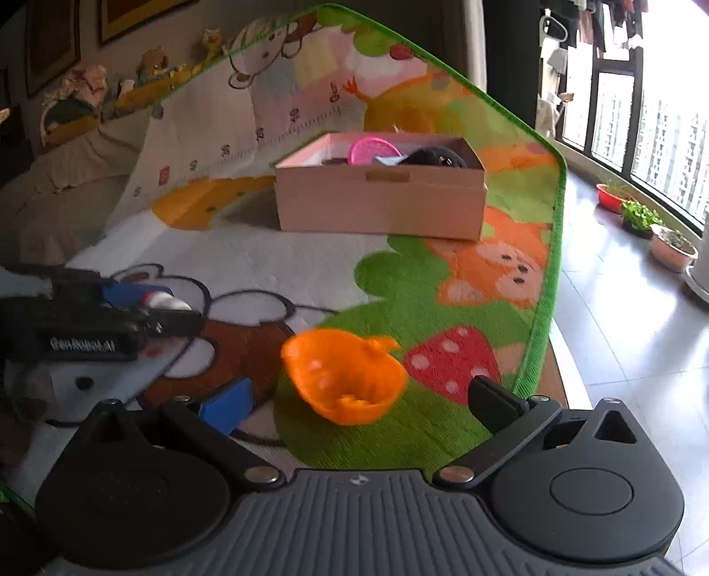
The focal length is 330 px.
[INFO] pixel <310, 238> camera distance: 311 mm
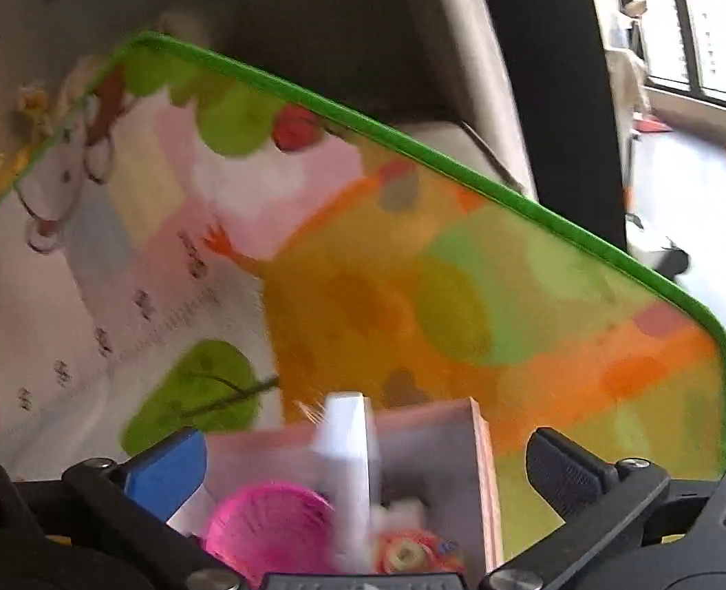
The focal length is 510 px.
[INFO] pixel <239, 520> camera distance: 246 mm
